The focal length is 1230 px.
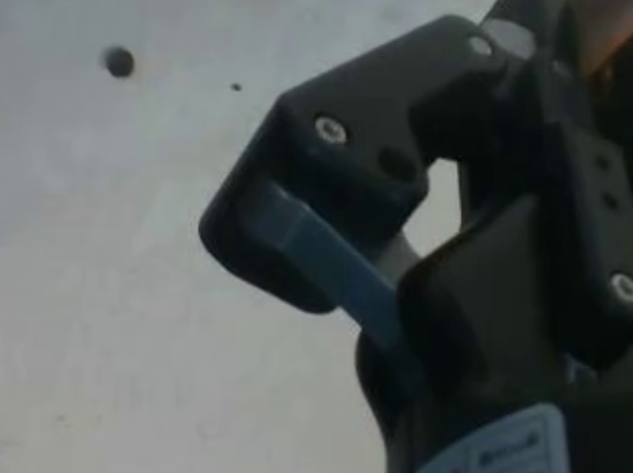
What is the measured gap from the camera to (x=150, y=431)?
1.679ft

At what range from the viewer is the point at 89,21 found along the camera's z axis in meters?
0.371

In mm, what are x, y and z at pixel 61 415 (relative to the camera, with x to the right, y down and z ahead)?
(-100, 71, 497)

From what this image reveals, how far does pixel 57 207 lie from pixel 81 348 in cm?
7.3

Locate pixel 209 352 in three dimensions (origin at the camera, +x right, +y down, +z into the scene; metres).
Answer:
(-0.041, 0.045, 0.483)

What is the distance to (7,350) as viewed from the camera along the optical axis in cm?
46.7

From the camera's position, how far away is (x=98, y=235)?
17.02 inches

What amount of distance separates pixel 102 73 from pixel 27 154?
41 millimetres

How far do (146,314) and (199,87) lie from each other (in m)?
0.107

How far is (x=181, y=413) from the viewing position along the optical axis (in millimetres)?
506

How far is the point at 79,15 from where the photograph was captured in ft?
1.211

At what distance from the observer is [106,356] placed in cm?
47.6

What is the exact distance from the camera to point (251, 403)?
0.508m

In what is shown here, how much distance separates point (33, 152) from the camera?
40.3 centimetres

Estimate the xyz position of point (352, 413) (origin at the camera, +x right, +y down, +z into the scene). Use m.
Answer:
(0.015, 0.075, 0.522)

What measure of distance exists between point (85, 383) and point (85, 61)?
0.153 meters
